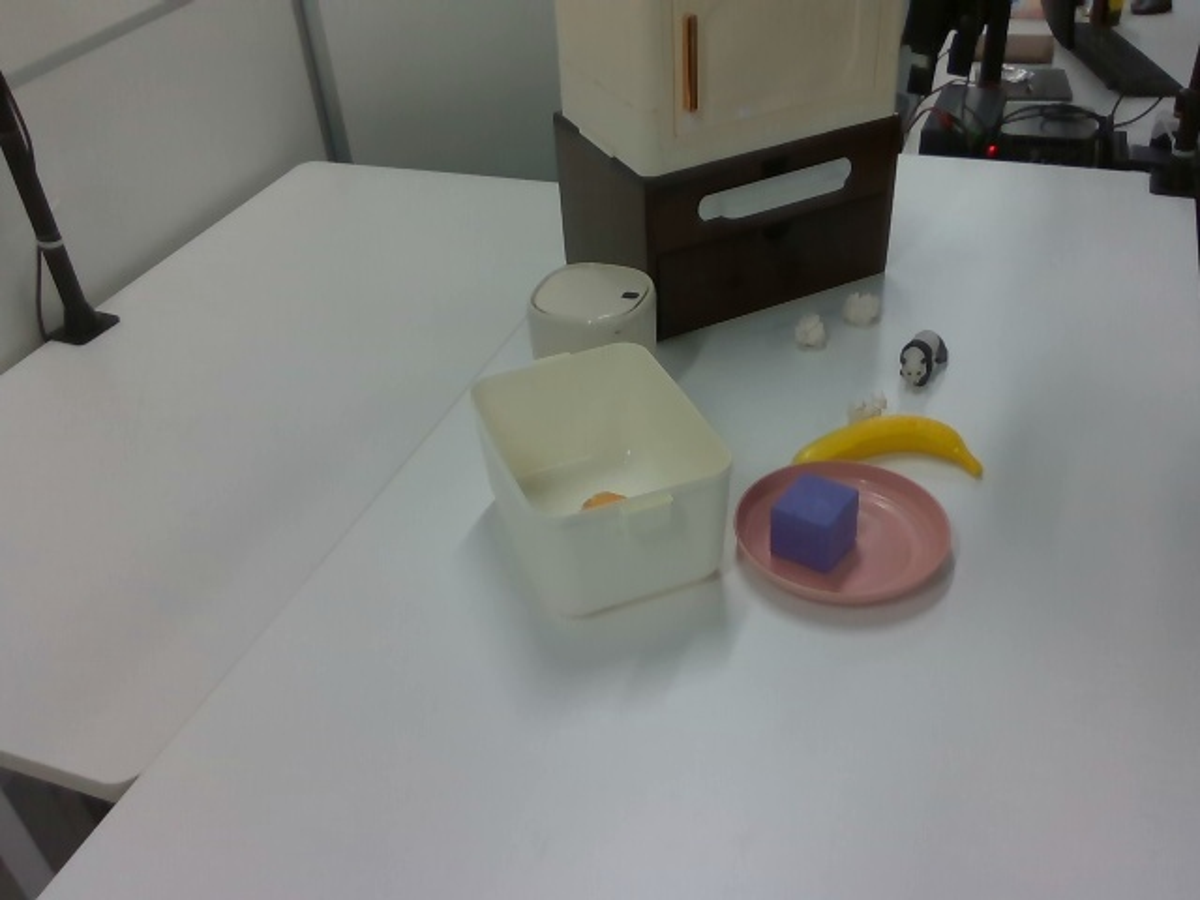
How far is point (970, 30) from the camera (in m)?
1.083
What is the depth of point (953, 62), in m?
1.104
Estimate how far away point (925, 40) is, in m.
0.994
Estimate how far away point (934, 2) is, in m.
0.980
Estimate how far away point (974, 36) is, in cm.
108.6
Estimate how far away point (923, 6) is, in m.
0.986
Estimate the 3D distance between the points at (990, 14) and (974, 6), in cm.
3.3
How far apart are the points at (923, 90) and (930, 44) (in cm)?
5.1
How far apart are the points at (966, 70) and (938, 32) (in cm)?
10.4
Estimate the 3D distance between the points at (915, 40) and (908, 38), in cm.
0.7
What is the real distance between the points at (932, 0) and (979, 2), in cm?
8.9
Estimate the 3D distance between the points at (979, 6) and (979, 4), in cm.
0.3
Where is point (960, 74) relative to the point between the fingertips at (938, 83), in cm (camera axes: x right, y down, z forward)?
3.0, -1.8, 2.7
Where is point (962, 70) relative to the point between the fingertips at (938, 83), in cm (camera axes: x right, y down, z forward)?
3.1, -2.0, 2.4
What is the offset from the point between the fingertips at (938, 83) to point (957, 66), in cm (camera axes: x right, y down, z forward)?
2.6, -2.5, 2.6
